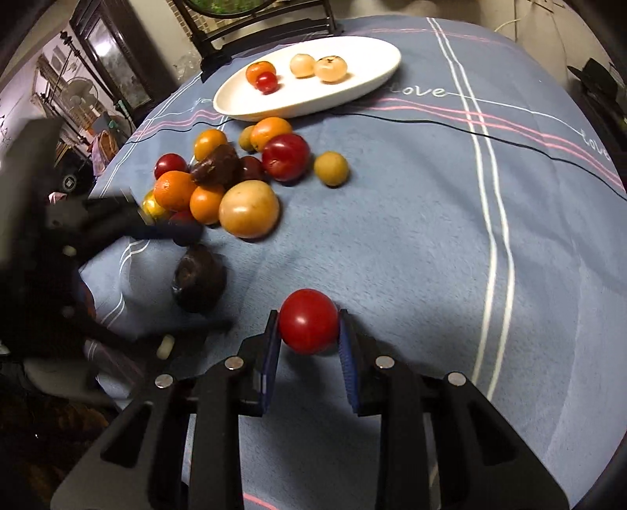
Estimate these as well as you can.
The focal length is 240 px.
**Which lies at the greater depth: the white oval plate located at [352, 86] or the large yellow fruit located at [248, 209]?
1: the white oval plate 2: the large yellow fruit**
1

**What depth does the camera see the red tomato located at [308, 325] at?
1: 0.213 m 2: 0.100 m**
2

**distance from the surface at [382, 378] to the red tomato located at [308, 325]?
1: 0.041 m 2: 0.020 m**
1

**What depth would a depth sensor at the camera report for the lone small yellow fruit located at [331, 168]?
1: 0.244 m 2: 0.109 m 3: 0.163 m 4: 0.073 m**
3

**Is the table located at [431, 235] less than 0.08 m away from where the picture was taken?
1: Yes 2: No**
2

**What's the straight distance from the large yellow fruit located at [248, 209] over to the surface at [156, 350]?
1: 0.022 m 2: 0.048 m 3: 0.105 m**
3

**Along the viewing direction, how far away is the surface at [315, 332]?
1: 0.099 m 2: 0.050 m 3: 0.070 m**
1

